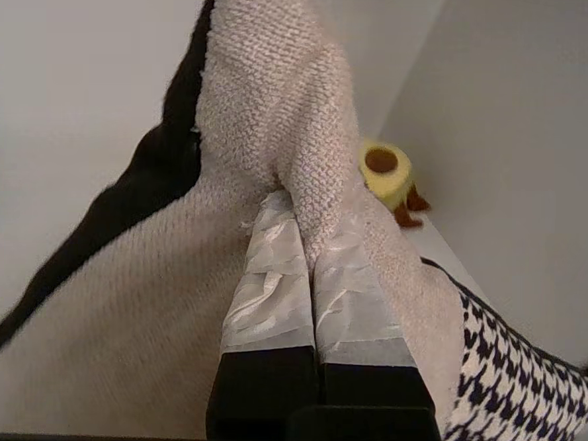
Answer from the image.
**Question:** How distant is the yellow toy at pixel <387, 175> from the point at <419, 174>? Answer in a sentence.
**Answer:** The distance from the point at <419, 174> to the yellow toy at pixel <387, 175> is 0.099 m.

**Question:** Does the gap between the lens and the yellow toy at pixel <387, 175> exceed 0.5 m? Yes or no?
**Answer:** yes

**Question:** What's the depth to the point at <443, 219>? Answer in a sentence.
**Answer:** Relative to the camera, the point at <443, 219> sits at a depth of 0.779 m.

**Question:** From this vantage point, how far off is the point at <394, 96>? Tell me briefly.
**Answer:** The point at <394, 96> sits 0.837 m from the camera.

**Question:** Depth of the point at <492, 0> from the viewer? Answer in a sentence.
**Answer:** By my estimate, the point at <492, 0> is 0.648 m from the camera.

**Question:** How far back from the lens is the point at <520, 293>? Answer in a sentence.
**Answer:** Looking through the camera, the point at <520, 293> is about 0.650 m away.

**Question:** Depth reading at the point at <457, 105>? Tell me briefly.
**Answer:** The depth of the point at <457, 105> is 0.721 m.

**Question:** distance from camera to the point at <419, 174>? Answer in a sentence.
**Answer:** The distance between the lens and the point at <419, 174> is 0.818 m.

